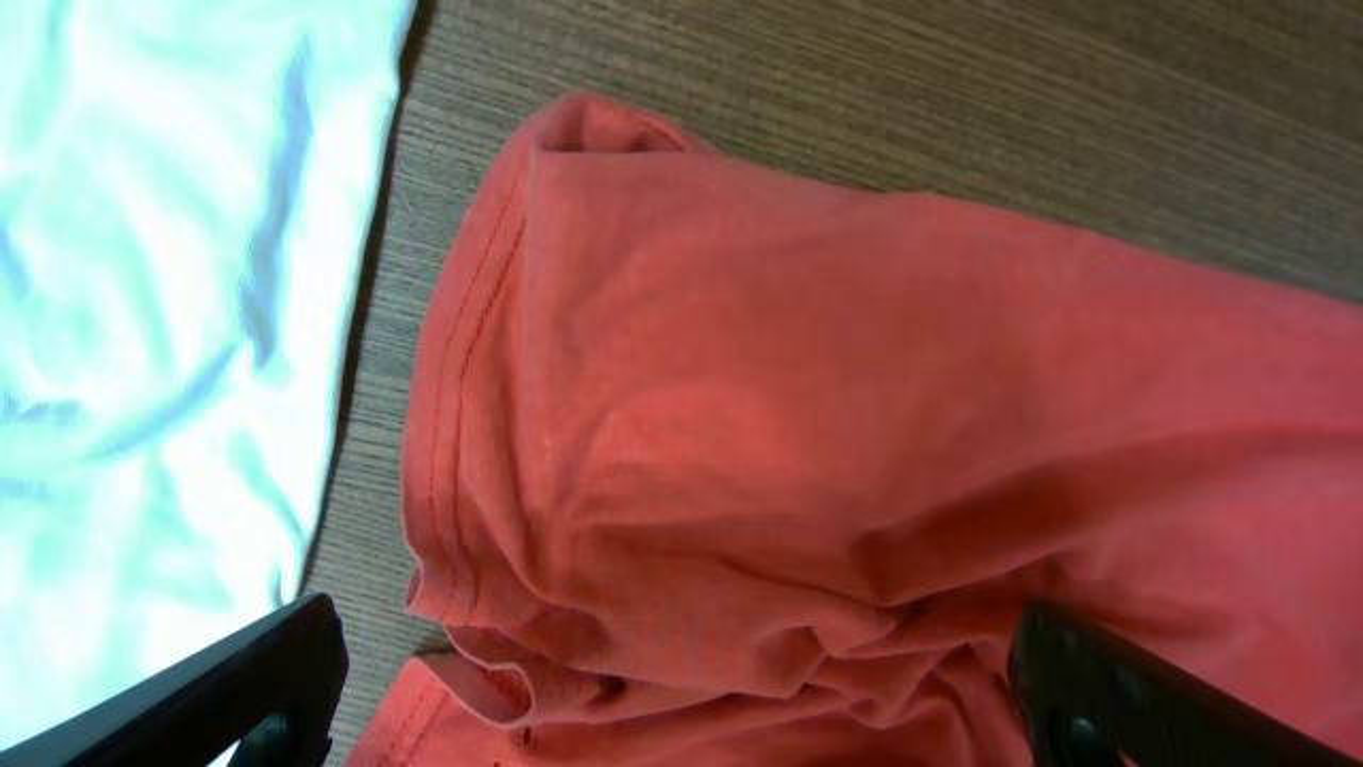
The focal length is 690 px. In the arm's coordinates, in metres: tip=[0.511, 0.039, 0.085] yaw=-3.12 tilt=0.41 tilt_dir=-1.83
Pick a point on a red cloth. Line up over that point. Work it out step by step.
Red cloth: pixel (820, 416)
Spot straight below the gripper: (637, 489)
Error right in the image ≈ 0.049 m
Error up in the image ≈ 0.020 m
Image right, in the arm's axes = (cos(yaw), sin(yaw)) = (cos(-3.12), sin(-3.12)) = (-1.000, -0.022)
Image up, in the arm's axes = (-sin(yaw), cos(yaw)) = (0.022, -1.000)
Move = error right × image right + error up × image up = 0.049 × (-1.000, -0.022) + 0.020 × (0.022, -1.000) = (-0.049, -0.021) m
Target = tip + move = (0.511, 0.039) + (-0.049, -0.021) = (0.462, 0.018) m
Distance to move = √((-0.049)² + (-0.021)²) = 0.053 m
Lined up already (within 0.02 m)? 0.053 ≥ 0.02, so no
